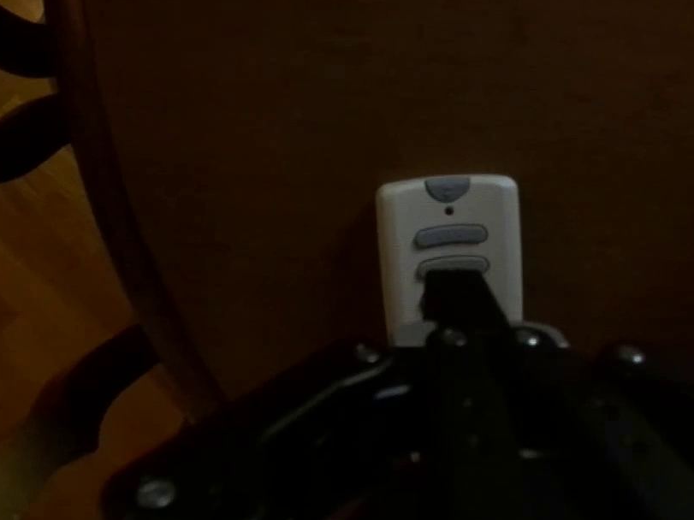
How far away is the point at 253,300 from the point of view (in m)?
0.250

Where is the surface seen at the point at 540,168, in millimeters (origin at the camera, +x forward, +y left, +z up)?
(238, -73, 34)

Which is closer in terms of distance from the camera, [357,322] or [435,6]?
[435,6]

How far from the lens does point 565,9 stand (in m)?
0.225

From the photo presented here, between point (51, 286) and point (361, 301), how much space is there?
3.001 ft

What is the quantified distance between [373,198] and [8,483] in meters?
0.220

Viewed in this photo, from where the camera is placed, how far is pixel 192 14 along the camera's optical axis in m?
0.225

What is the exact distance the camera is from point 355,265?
246 millimetres

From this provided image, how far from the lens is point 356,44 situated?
8.94 inches

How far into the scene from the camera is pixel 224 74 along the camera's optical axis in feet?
0.754

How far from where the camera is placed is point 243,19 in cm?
22.5

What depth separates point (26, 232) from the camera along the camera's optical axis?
3.278 feet

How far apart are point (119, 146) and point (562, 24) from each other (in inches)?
6.66

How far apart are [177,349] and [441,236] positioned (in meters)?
0.117

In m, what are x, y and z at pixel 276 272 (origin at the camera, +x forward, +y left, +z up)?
(0.247, 0.028, -0.005)

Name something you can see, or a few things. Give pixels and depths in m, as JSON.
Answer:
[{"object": "remote", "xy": [452, 251], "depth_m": 0.222}]

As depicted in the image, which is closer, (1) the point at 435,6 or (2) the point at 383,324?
(1) the point at 435,6

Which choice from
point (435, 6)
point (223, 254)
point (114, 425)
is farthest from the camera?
point (114, 425)
